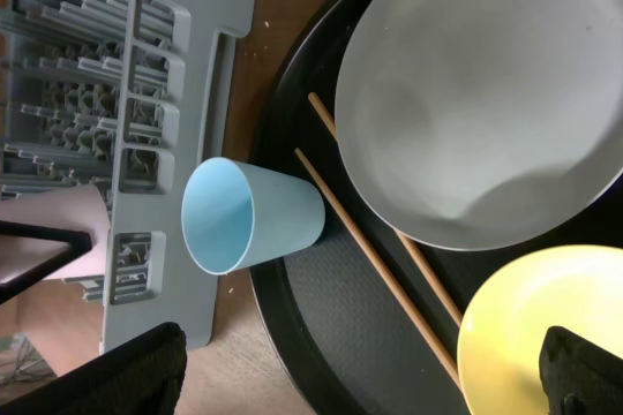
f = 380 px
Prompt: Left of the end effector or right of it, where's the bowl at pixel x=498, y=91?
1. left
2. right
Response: 2. right

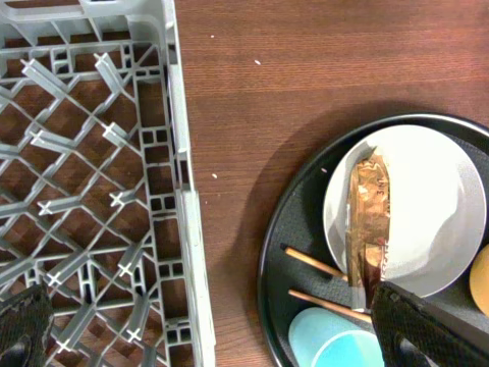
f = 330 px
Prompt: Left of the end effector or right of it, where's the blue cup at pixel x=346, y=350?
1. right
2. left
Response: 1. right

